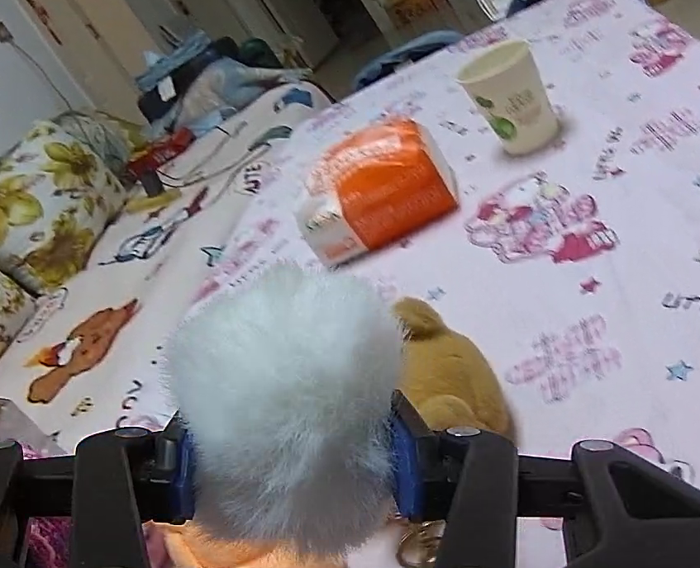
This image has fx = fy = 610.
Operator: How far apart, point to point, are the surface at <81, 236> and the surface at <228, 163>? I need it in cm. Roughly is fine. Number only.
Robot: 39
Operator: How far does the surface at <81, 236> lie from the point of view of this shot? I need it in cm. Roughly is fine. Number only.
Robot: 135
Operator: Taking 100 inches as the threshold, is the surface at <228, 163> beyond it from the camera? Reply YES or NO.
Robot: NO.
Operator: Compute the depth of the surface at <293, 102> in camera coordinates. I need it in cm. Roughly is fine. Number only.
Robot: 156
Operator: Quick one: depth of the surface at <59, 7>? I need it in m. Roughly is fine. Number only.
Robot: 2.43
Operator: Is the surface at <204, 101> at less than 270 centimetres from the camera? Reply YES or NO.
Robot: YES.
